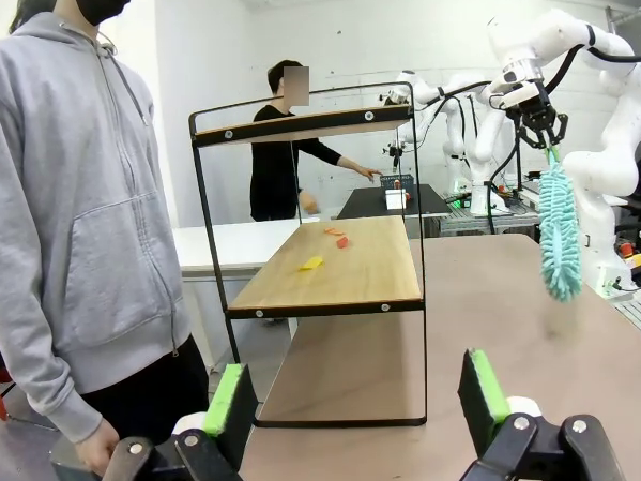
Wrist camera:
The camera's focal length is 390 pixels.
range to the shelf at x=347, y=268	0.47m.
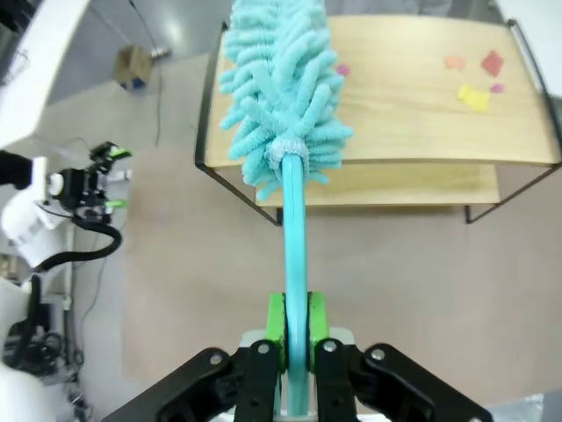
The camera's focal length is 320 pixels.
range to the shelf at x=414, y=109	0.29m.
